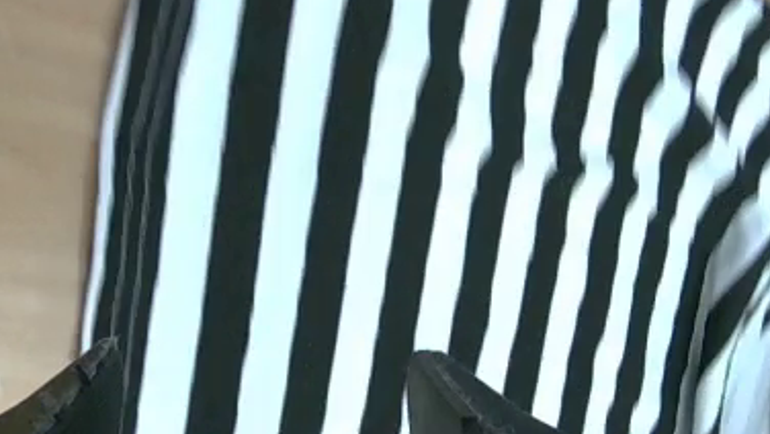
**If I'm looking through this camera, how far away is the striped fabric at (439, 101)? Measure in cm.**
30.9 centimetres

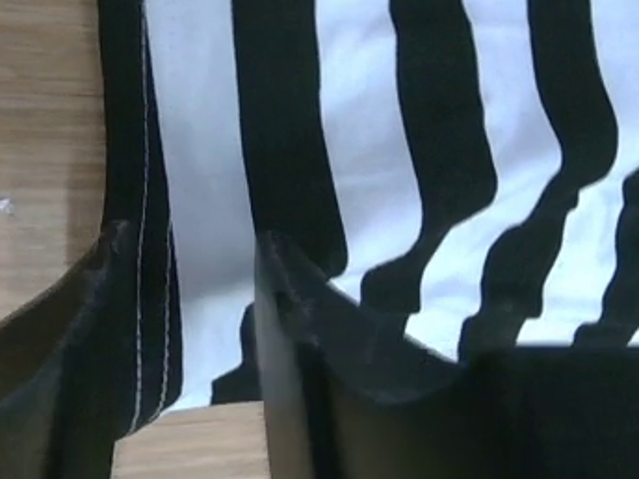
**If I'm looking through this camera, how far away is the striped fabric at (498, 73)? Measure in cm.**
18.4 centimetres

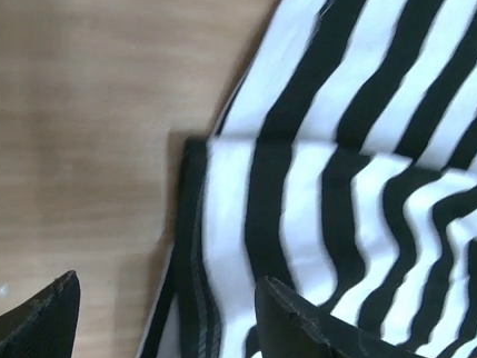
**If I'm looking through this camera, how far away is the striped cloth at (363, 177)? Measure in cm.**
21.1 centimetres

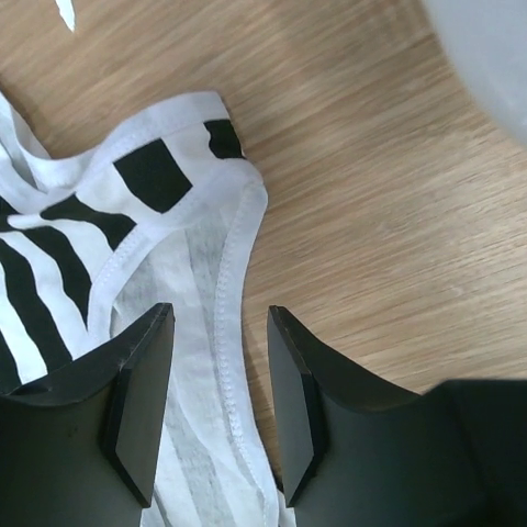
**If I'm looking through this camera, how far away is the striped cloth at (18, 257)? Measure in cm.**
21.9 centimetres

